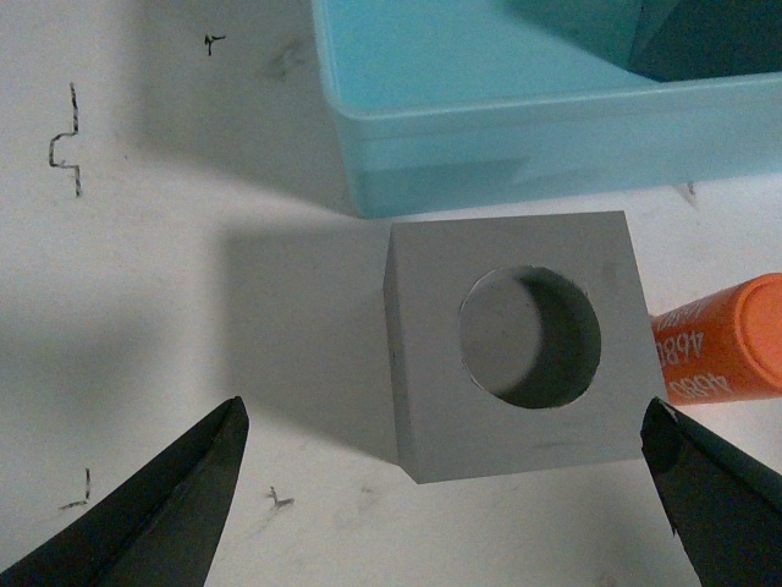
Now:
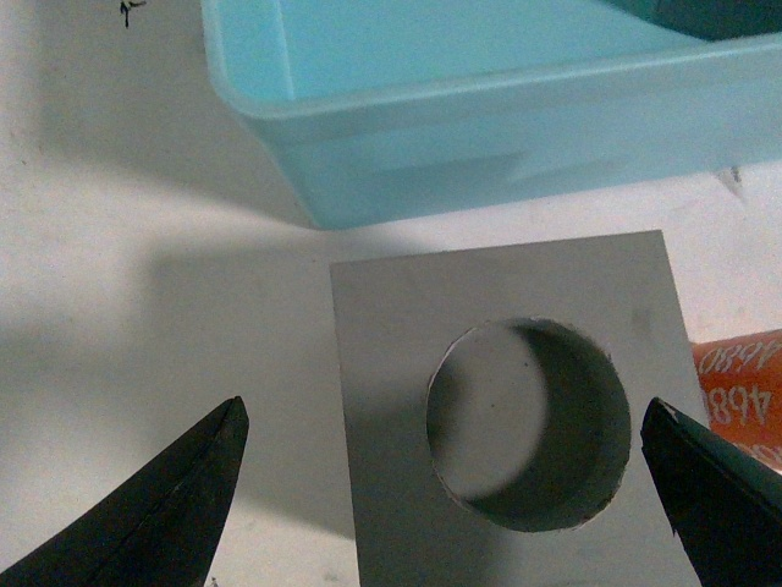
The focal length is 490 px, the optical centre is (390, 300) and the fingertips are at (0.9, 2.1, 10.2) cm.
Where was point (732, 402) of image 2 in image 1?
[679, 346]
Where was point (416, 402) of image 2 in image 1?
[452, 320]
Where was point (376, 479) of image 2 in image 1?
[426, 375]
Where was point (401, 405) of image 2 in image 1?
[442, 321]
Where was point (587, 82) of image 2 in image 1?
[575, 106]
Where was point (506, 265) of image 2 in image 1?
[514, 230]
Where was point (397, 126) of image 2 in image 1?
[441, 131]
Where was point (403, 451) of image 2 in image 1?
[444, 356]
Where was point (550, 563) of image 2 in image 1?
[544, 430]
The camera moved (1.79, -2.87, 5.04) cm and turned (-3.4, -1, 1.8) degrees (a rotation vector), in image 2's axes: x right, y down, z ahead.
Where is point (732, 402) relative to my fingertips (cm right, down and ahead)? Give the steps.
Match in image 1: (679, 346)
Lens distortion: small
Without the rotation = (679, 346) rotated by (3.4, 1, -1.8) degrees = (691, 308)
Parallax in y = 308 - 402 = -94 px
Pixels from centre = 308 - 300 = 8 px
Depth = (focal length * move down - pixels from centre * move ahead) / parallax = (490 * (-2.87) - 8 * 5.04) / (-94) = (-1406.3 - 40.32) / (-94) = -1446.62 / (-94) = 15.4 cm
Right of the camera: about 10.9 cm
Down from the camera: about 3.3 cm
From the fingertips = (right, down, depth) - fingertips = (10.9, 3.3, 15.4) - (0.9, 2.1, 10.2) = (10.0, 1.2, 5.2) cm
Between the fingers? no
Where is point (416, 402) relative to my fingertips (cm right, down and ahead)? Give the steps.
Match in image 1: (452, 320)
Lens distortion: small
Without the rotation = (452, 320) rotated by (3.4, 1, -1.8) degrees = (461, 289)
Parallax in y = 289 - 402 = -113 px
Pixels from centre = 289 - 300 = -11 px
Depth = (focal length * move down - pixels from centre * move ahead) / parallax = (490 * (-2.87) - (-11) * 5.04) / (-113) = (-1406.3 - (-55.44)) / (-113) = -1350.86 / (-113) = 12.0 cm
Right of the camera = (x - centre x) * depth / focal length = (416 - 390) * 12.0 / 490 = 0.6 cm
Down from the camera = (y - centre y) * depth / focal length = (402 - 300) * 12.0 / 490 = 2.5 cm
From the fingertips = (right, down, depth) - fingertips = (0.6, 2.5, 12.0) - (0.9, 2.1, 10.2) = (-0.3, 0.4, 1.8) cm
Between the fingers? maybe
